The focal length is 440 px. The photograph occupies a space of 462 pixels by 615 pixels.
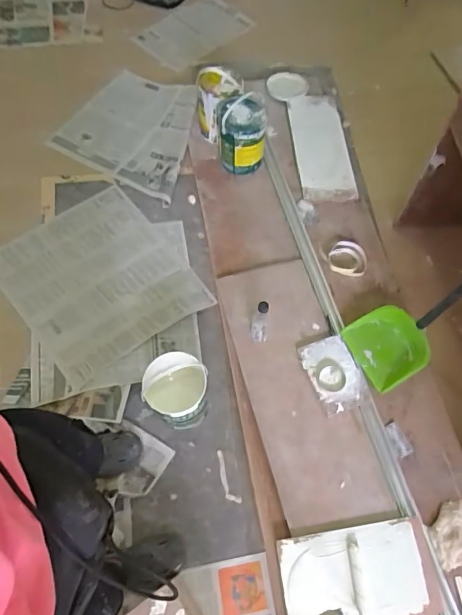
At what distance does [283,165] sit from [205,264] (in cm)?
58.5

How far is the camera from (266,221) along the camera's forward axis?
1704 mm

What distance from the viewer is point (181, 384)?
1320mm

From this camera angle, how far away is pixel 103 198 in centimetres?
182.5

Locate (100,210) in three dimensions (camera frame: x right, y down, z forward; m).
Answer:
(-0.499, -0.369, 1.805)

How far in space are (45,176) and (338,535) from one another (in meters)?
1.69

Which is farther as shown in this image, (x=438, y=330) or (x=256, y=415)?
(x=438, y=330)

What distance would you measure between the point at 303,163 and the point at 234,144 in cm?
29.5

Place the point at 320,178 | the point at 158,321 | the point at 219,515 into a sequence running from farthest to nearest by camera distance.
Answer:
the point at 320,178 → the point at 158,321 → the point at 219,515

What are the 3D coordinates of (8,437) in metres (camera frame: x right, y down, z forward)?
(-0.229, 0.136, 0.472)

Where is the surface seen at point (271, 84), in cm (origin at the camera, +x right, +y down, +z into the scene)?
(19.7, -101.8, 212.1)

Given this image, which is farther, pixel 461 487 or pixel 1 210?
pixel 1 210

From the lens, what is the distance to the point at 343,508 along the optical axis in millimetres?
1167

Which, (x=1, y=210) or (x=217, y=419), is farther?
(x=1, y=210)

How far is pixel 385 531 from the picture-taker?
1.12 meters

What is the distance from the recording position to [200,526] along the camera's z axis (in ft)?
4.00

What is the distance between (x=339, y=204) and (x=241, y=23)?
112.9 cm

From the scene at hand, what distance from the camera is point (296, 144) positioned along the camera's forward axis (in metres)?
1.91

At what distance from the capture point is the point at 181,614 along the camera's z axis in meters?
0.93

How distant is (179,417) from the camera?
1.22 metres

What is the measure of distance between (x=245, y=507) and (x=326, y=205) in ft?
4.00

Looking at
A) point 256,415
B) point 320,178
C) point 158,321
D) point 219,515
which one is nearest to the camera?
point 219,515

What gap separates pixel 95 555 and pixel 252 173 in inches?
62.44
